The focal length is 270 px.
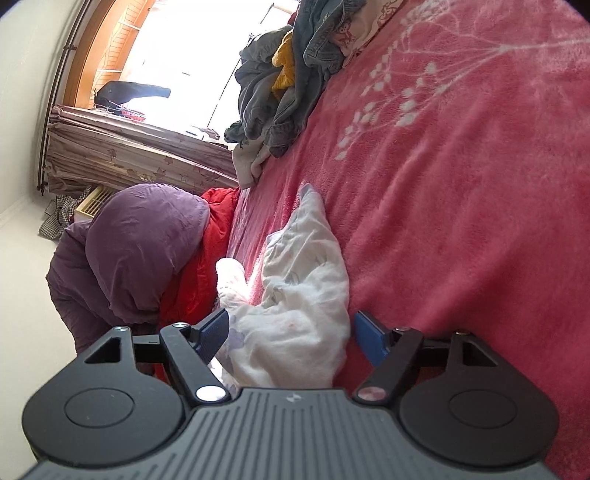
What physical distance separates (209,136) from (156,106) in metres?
0.745

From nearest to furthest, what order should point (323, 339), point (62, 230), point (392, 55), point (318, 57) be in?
1. point (323, 339)
2. point (392, 55)
3. point (318, 57)
4. point (62, 230)

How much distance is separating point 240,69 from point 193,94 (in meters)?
2.937

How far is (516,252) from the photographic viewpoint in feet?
0.259

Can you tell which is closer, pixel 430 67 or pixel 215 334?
pixel 215 334

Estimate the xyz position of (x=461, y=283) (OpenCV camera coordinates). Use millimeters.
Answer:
(73, 15, 101)

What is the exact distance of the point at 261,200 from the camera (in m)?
0.533

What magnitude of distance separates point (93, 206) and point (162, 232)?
1.685 meters

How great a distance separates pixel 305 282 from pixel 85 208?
2304mm

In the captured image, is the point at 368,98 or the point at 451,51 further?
the point at 368,98

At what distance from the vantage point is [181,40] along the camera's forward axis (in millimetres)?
2442

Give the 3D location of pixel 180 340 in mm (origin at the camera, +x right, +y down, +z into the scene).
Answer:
(-38, 31, 85)

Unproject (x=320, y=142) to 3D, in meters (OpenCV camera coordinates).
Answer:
(0.035, -0.128, 0.311)

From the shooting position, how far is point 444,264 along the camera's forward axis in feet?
0.371

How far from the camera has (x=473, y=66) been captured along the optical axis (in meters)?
0.112

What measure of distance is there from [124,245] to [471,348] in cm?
78.4

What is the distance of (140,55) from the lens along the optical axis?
2454 mm

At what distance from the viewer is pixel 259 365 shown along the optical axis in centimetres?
15.0

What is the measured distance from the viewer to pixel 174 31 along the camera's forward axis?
2.332m

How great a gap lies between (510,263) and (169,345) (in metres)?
0.126

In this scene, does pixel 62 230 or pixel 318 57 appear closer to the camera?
pixel 318 57

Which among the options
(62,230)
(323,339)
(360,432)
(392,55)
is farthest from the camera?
(62,230)

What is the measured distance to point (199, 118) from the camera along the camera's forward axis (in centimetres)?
302.1
